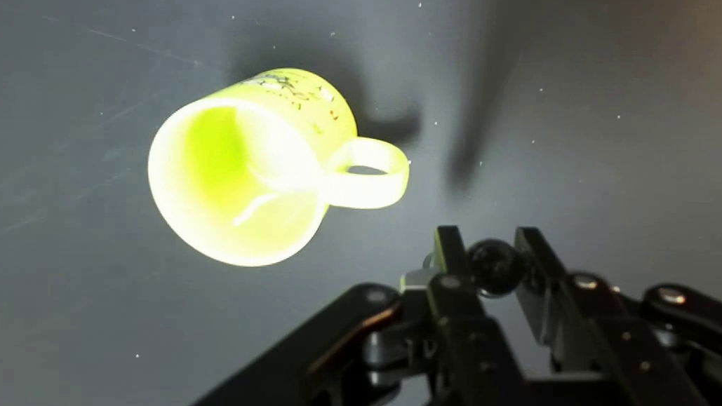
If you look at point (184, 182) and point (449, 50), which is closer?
point (184, 182)

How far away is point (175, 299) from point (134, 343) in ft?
0.204

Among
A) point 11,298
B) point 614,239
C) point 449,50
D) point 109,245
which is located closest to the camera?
point 449,50

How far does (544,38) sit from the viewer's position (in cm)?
28.7

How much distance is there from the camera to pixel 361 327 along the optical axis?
0.109 m

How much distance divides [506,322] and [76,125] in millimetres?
326

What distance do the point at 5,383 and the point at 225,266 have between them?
0.254 m

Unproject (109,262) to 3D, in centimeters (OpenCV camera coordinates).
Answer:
(-18.8, 4.5, 40.2)

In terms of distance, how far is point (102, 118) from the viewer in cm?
35.5

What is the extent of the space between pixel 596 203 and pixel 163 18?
29.2 cm

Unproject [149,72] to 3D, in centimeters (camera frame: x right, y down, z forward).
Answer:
(-13.3, -8.3, 33.6)

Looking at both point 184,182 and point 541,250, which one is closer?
point 541,250

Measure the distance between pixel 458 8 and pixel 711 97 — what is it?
0.154 meters

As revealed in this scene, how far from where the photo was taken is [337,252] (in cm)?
36.6

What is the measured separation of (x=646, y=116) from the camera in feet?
0.961

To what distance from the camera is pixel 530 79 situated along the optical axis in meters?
0.297

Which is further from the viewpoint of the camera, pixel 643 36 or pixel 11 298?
pixel 11 298

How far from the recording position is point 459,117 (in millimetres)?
313

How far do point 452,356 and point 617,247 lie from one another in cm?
28.1

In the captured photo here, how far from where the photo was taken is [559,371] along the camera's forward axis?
12.7 centimetres

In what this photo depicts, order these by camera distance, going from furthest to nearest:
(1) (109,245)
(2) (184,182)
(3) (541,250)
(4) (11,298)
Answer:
(4) (11,298)
(1) (109,245)
(2) (184,182)
(3) (541,250)

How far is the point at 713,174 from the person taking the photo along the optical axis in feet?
0.981

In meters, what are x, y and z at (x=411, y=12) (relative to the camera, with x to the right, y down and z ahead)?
(0.029, -0.109, 0.294)
